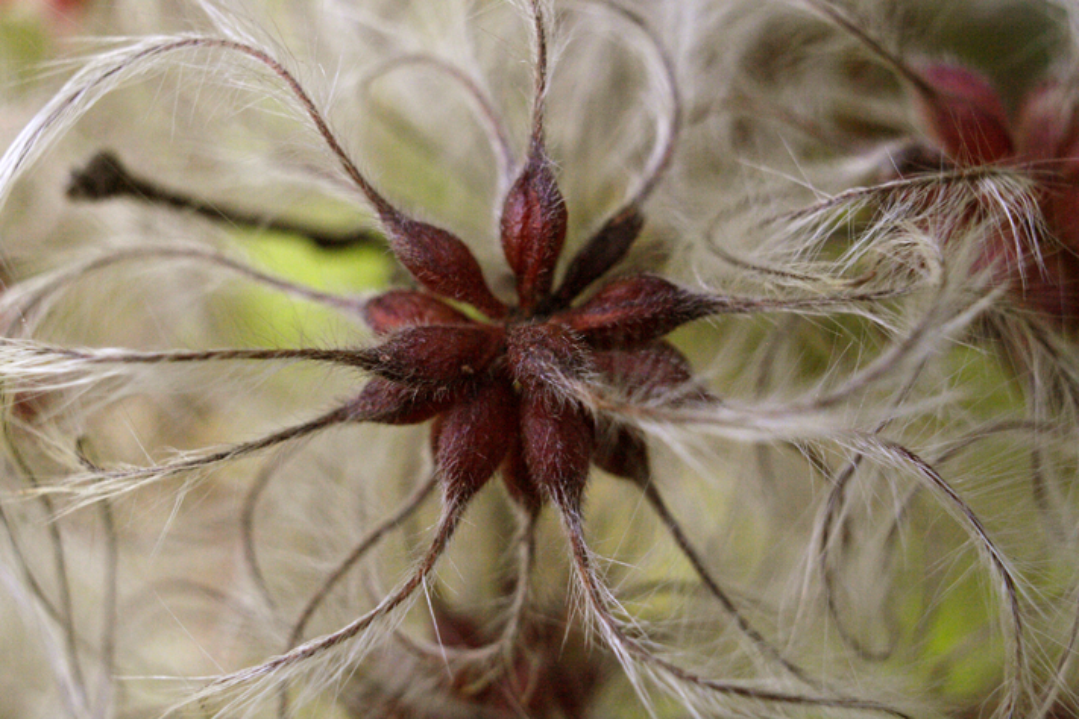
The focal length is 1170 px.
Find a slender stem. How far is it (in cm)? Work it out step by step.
Pixel: (152, 193)
Endpoints: (73, 175), (383, 244)
Size in pixels = √((383 - 73)² + (244 - 175)²) = 318 px
Real size ≈ 1.1 cm
Depth = focal length · real size / size in pixels = 1170 · 1.1 / 318 = 4.0 cm
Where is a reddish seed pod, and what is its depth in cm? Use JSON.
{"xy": [533, 228], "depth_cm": 3.3}
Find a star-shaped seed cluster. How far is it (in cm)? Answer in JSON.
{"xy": [524, 346], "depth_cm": 3.2}
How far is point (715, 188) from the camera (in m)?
0.040
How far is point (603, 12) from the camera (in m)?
0.039
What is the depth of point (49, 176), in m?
0.045
